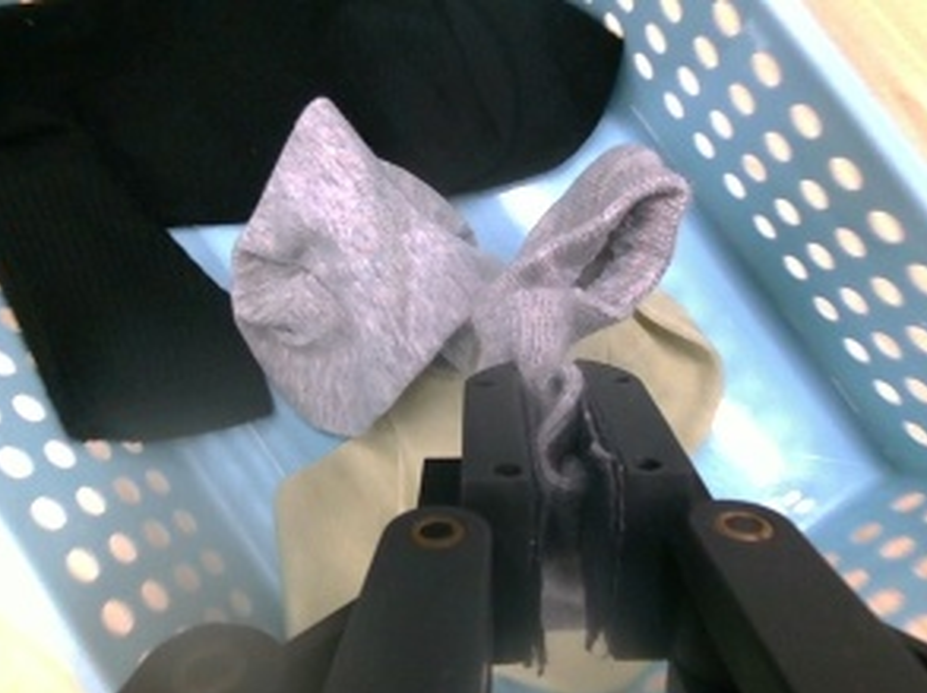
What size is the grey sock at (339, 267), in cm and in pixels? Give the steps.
Actual size ≈ 7.6 cm
Edges: (259, 358), (416, 181)
Apparent size = √((416 − 259)² + (358 − 181)²) = 237 px
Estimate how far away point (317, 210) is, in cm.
19.0
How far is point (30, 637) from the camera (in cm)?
23.6
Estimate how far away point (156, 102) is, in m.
0.22
